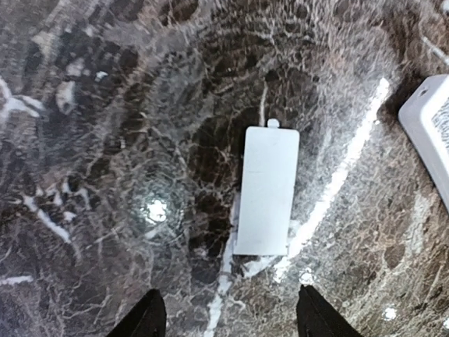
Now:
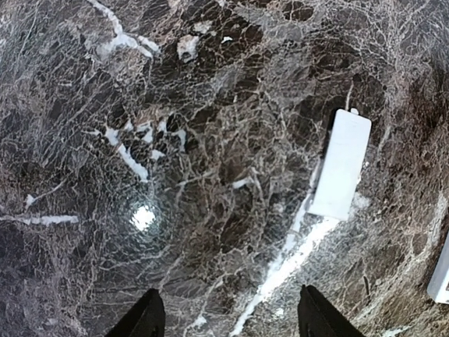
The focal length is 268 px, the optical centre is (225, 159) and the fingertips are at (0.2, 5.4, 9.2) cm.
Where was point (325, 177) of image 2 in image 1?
[244, 214]
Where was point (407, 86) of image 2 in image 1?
[350, 67]
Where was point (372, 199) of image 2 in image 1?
[318, 223]
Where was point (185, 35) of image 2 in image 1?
[61, 83]
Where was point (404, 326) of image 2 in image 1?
[391, 335]
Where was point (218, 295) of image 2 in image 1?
[169, 334]
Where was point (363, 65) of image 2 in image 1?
[279, 56]
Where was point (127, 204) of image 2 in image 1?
[62, 263]
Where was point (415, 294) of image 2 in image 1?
[399, 305]
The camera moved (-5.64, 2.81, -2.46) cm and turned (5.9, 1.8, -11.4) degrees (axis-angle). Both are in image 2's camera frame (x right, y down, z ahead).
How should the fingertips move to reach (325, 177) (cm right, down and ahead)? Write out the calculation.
Match in image 1: (244, 214)
Lens distortion: small
Without the rotation = (244, 214) rotated by (-5.9, -1.8, 11.4) degrees = (222, 245)
Shift in x = 222 - 325 = -103 px
Pixels from centre = 222 - 225 = -3 px
Depth = (focal length * move right - pixels from centre * move ahead) / shift = (268 * (-5.64) - (-3) * (-2.46)) / (-103) = (-1511.52 - 7.38) / (-103) = -1518.9 / (-103) = 14.7 cm
Right of the camera ≈ 5.8 cm
Down from the camera ≈ 1.0 cm
Offset = (right, down, depth) - fingertips = (5.8, 1.0, 14.7) - (0.2, 5.4, 9.2) = (5.6, -4.4, 5.5) cm
Between the fingers? no
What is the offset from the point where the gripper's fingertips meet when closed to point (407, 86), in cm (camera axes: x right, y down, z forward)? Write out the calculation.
Match in image 1: (350, 67)
Lens distortion: too large to triangulate
Depth by eye ≈ 14.3 cm
Right of the camera ≈ 11.9 cm
Down from the camera ≈ -4.8 cm
Offset = (right, down, depth) - fingertips = (11.9, -4.8, 14.3) - (0.2, 5.4, 9.2) = (11.7, -10.2, 5.1) cm
Between the fingers? no
